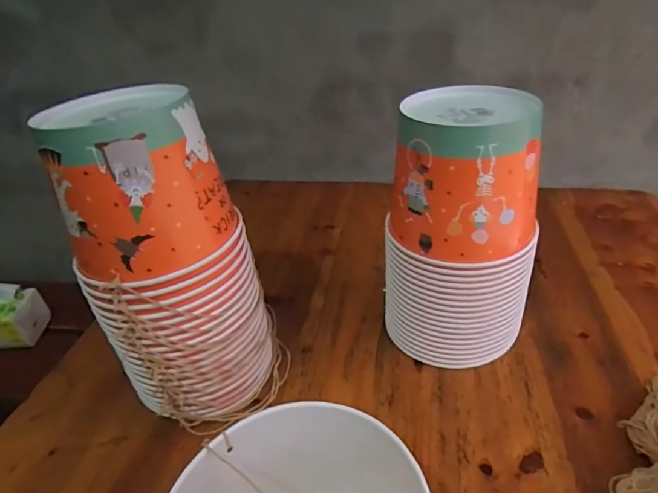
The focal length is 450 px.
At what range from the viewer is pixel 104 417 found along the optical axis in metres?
0.51

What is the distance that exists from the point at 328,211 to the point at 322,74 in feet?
0.91

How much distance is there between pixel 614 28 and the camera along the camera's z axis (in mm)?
758

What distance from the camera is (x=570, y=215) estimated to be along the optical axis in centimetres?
75.8

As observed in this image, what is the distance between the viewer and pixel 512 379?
495 millimetres

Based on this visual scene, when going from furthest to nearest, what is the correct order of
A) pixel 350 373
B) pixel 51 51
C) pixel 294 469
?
pixel 51 51 > pixel 350 373 > pixel 294 469

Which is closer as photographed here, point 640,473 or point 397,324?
point 640,473

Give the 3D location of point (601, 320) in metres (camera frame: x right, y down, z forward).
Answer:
(0.342, 0.093, 0.562)

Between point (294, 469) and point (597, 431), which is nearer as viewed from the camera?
point (294, 469)

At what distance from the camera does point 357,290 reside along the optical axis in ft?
2.12

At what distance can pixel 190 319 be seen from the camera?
0.42 metres

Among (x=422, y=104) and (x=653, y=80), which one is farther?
(x=653, y=80)

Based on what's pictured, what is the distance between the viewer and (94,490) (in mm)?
434

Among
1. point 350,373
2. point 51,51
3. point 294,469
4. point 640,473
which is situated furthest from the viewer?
point 51,51

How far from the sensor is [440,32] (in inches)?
30.94

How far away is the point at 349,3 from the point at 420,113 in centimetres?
47.9

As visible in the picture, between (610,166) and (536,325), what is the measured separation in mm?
511

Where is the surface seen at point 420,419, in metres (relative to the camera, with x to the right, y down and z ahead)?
(0.095, 0.180, 0.465)

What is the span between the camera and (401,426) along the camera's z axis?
46.0cm

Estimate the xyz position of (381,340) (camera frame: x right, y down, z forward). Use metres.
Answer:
(0.066, 0.118, 0.561)

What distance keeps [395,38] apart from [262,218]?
0.41 metres

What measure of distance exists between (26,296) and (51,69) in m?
0.61

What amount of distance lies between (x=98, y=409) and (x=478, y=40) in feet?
2.70
